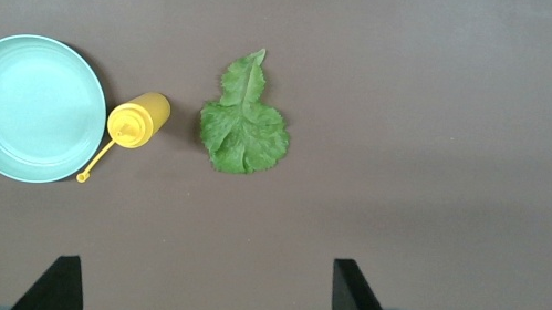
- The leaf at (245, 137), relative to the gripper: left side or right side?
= right
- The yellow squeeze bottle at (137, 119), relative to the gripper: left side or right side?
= left
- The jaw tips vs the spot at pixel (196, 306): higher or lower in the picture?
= higher
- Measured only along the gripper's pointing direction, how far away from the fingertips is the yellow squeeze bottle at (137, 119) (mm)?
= 276
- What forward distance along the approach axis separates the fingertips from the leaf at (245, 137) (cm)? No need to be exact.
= 41
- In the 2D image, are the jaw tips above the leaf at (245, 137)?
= no
